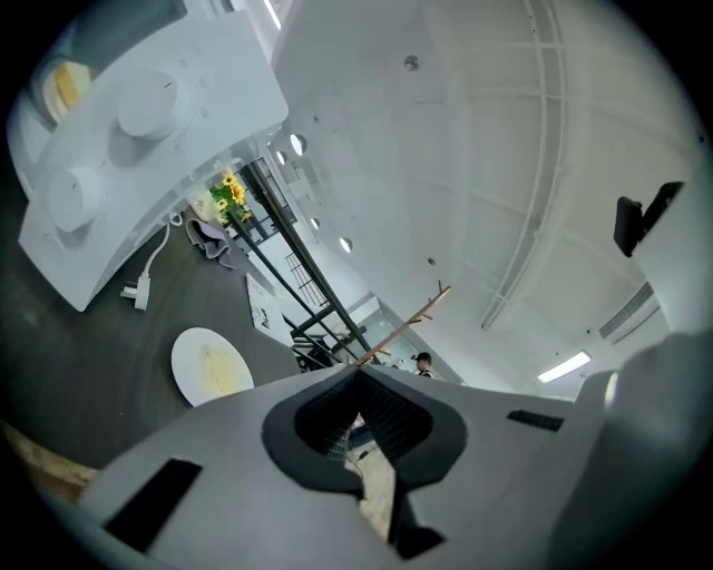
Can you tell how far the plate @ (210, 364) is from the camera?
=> 0.20 m
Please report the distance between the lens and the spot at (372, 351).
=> 1.00 m
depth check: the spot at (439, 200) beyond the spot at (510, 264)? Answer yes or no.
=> yes
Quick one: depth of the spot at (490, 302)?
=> 2.97 m
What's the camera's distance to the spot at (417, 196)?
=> 3.06 m
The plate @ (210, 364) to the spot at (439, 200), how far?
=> 3.51 m
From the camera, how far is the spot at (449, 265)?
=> 3.51 m
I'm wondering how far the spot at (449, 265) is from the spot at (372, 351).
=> 3.33 m
